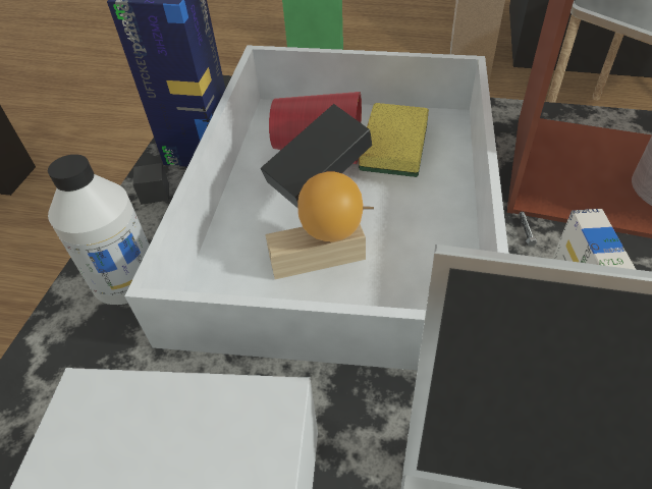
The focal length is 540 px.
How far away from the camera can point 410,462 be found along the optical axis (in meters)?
0.373

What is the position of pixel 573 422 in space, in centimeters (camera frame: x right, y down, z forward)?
(15.0, 10.8, 31.7)

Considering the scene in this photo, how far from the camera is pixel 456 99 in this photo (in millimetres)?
693

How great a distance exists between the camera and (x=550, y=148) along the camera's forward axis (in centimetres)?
63.5

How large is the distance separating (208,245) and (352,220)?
170mm

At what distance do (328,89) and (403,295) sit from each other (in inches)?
13.24

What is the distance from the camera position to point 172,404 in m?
0.348

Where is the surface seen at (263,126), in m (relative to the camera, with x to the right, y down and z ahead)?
(-0.080, -0.151, 0.694)

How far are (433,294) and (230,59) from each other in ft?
6.933

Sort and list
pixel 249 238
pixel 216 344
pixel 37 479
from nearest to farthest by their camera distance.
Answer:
pixel 37 479 → pixel 216 344 → pixel 249 238

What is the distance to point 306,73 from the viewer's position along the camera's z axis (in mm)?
699

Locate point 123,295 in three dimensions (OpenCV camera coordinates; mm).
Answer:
(-186, 47, 508)

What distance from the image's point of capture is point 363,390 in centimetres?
44.2

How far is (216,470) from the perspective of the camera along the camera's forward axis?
31.8 cm

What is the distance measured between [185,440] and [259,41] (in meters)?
2.208

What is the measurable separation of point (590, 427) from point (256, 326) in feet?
0.820

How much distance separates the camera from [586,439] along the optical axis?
32.3 cm

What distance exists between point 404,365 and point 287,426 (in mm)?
146

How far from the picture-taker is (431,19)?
2.382 m

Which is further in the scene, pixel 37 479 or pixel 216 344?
pixel 216 344

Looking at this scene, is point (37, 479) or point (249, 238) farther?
point (249, 238)

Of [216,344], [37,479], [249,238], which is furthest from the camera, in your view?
[249,238]
